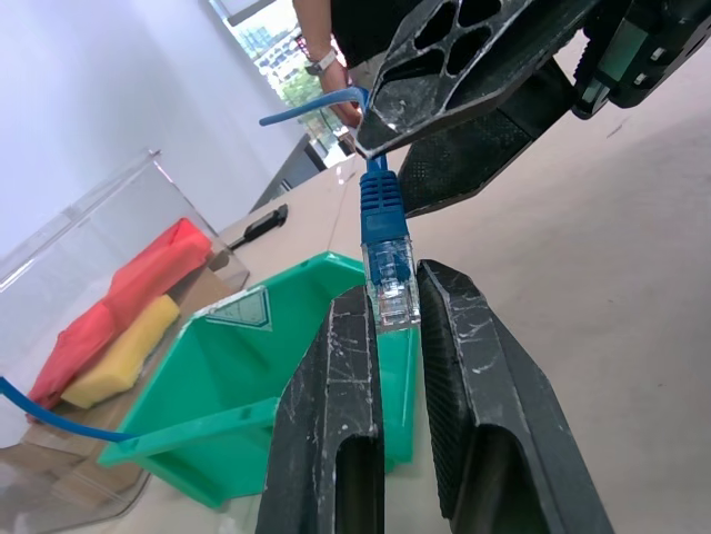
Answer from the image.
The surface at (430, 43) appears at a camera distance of 9.2 centimeters.
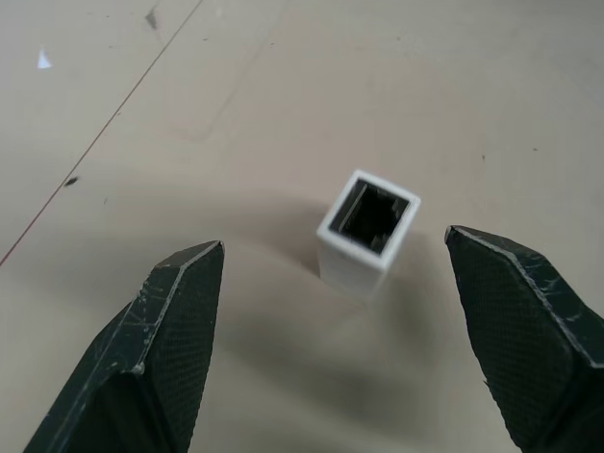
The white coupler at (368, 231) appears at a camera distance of 10.0 centimeters.
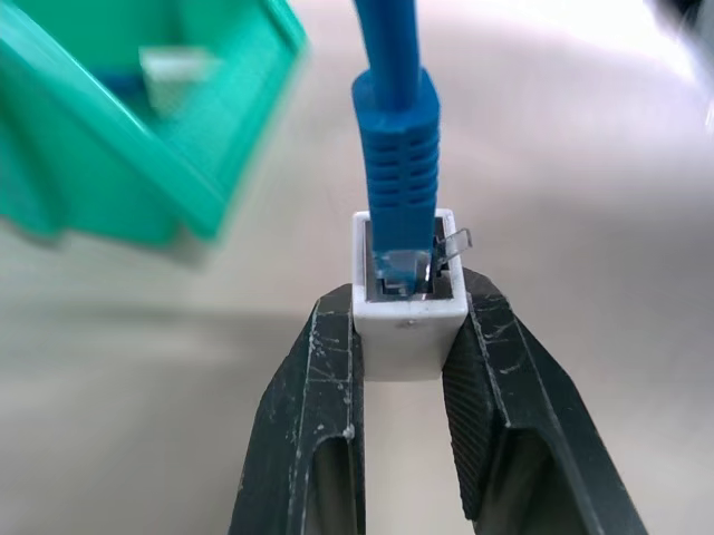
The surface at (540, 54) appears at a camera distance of 29.3 centimeters.
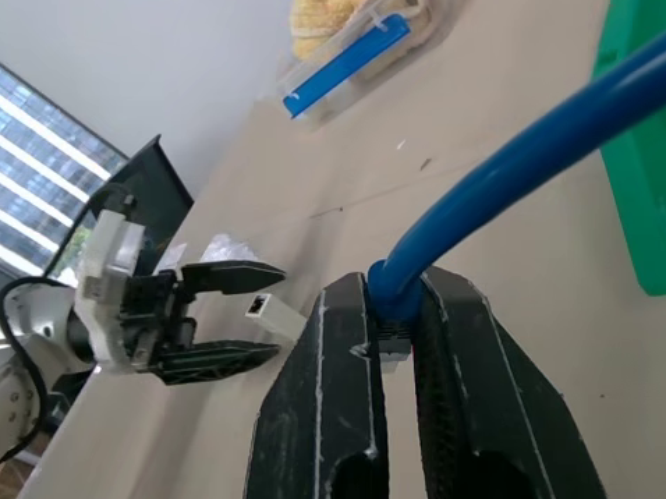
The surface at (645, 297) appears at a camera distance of 19.6 centimeters.
